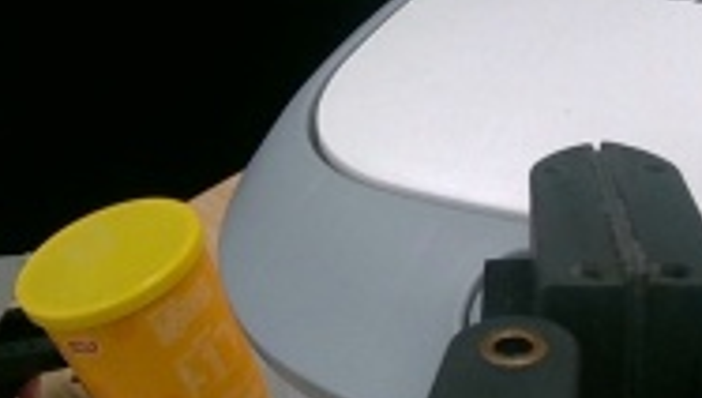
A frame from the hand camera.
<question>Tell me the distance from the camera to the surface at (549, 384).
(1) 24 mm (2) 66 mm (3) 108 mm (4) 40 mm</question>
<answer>(2)</answer>
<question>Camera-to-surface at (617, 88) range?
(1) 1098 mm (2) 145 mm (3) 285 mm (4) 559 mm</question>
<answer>(2)</answer>
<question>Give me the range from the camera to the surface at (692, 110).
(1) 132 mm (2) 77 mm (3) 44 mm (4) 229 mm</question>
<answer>(1)</answer>
